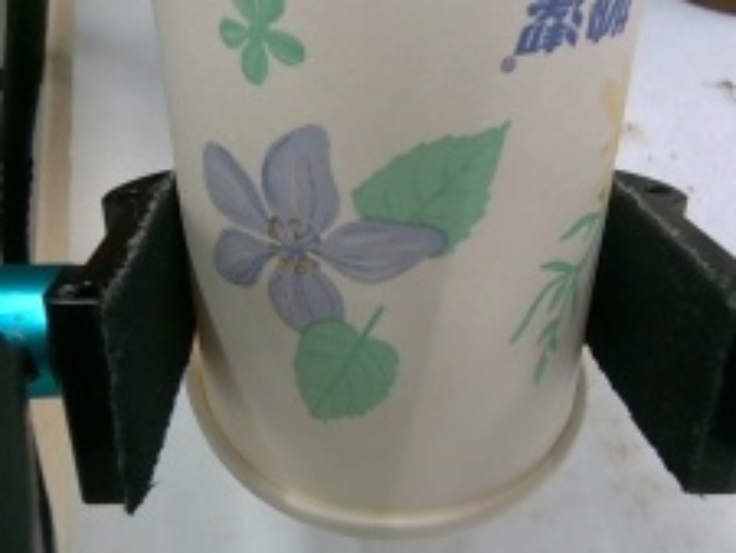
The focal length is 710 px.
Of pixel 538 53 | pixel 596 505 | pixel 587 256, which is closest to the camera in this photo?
pixel 538 53

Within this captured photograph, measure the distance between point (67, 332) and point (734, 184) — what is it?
242 millimetres

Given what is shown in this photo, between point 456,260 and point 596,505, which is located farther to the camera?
point 596,505

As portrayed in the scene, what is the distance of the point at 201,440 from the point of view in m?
0.195

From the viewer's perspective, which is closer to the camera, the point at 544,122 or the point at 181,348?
the point at 544,122

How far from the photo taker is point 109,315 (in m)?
0.074

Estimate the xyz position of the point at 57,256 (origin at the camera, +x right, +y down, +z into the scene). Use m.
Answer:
(-0.108, -0.007, 0.240)

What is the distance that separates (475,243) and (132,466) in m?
0.046

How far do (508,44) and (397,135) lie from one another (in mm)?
14

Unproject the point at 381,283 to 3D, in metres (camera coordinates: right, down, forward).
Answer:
(0.001, 0.001, 0.082)

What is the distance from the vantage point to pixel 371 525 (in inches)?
3.88

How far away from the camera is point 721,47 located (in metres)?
0.305

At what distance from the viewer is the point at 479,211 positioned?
78mm

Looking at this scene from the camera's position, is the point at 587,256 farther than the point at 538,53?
Yes

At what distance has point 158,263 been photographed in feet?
0.294

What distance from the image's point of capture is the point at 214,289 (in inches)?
3.66

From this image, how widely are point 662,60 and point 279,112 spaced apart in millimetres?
271

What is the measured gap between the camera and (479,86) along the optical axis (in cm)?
7.1

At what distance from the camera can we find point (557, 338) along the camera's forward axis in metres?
0.096

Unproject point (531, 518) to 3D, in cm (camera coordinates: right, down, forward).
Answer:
(4.0, 6.0, 18.0)

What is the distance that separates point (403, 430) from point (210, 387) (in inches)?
1.22

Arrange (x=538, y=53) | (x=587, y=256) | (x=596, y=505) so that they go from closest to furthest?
(x=538, y=53)
(x=587, y=256)
(x=596, y=505)

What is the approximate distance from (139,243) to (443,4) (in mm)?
45
